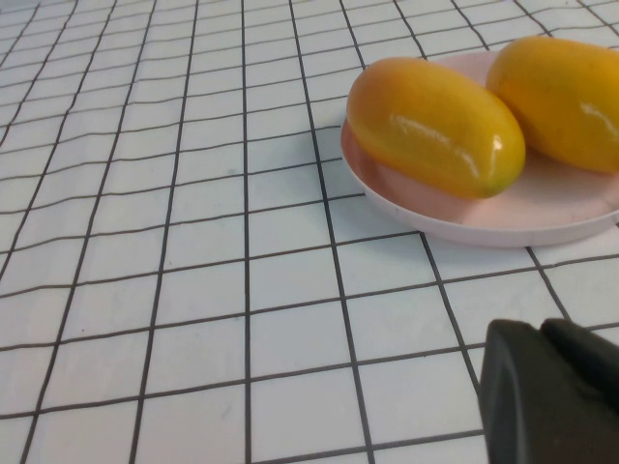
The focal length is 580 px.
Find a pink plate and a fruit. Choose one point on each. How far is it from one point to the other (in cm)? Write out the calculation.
Pink plate: at (557, 203), depth ≈ 30.7 cm
Fruit: at (424, 120), depth ≈ 29.7 cm
Offset in the image plane ≈ 8.3 cm
Depth offset = 30.7 − 29.7 = 1.0 cm
Straight-line distance = √(offset in the image plane² + depth offset²) = √(8.3² + 1.0²) = 8.4 cm
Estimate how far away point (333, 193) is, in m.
0.346
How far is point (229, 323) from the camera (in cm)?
28.4
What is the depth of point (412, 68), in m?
0.319
